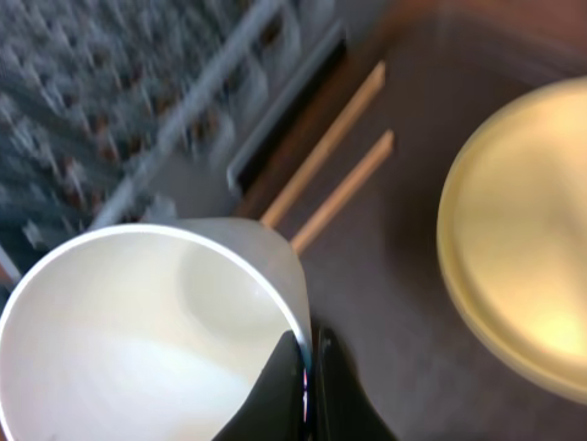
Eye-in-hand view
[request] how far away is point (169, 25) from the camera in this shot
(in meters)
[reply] about 0.387 meters
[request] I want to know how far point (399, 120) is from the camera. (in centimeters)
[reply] about 29.6 centimeters
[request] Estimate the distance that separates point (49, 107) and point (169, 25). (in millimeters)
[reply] about 156 millimeters
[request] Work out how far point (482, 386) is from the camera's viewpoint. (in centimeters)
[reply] about 23.9 centimeters
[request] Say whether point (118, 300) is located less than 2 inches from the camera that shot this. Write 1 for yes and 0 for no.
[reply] 0
